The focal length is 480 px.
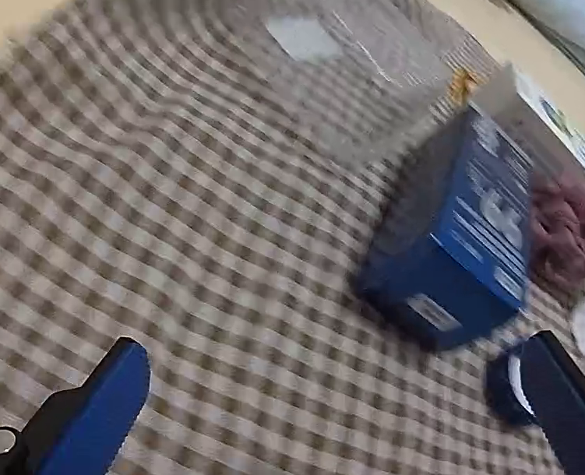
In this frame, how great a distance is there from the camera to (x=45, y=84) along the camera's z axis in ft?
0.588

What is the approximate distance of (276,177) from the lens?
23.3cm

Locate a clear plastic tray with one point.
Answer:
(340, 35)

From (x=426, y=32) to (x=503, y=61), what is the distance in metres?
0.269

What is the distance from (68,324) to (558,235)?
0.936 ft

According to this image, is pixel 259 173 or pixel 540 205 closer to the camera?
pixel 259 173

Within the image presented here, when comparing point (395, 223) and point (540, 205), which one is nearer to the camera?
point (395, 223)

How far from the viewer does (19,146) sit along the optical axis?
0.540 feet

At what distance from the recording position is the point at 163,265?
17.9 cm

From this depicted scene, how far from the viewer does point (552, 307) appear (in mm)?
315

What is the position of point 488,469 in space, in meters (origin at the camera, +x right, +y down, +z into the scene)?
(0.096, 0.119, 0.208)

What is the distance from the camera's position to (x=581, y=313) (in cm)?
31.0

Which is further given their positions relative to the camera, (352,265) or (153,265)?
(352,265)

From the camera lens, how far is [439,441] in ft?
0.667

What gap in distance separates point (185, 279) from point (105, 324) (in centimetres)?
3.8

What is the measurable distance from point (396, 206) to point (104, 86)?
157 millimetres

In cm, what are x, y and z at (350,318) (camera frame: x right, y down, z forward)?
(2.6, 3.6, 21.4)

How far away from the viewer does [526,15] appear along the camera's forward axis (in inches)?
37.46
